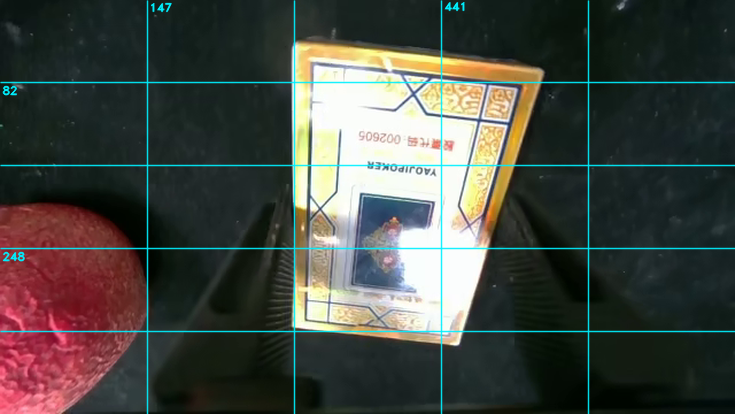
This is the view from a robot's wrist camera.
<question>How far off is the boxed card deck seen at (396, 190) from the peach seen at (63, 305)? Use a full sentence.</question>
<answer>The segment joining the peach seen at (63, 305) and the boxed card deck seen at (396, 190) has a length of 9.8 cm.</answer>
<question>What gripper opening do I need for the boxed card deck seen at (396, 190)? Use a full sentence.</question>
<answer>To fit around the boxed card deck seen at (396, 190), the fingers should spread 6.2 cm.</answer>
